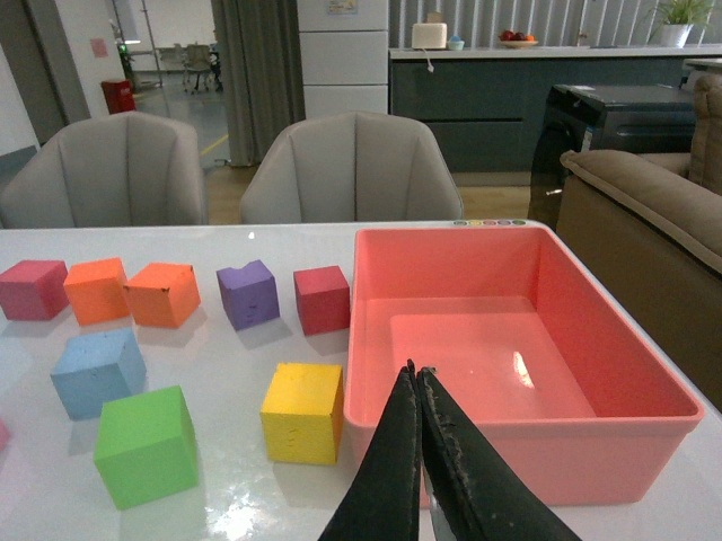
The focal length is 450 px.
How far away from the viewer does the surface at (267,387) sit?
0.481 m
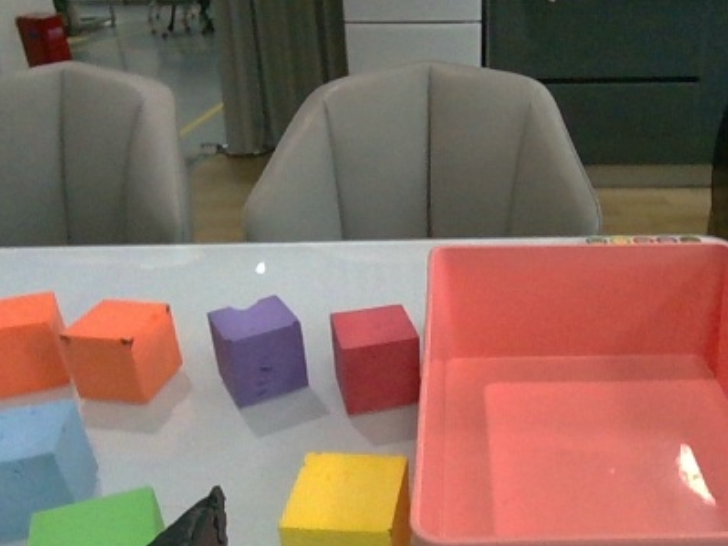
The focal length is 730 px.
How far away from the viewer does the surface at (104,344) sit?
0.580 m
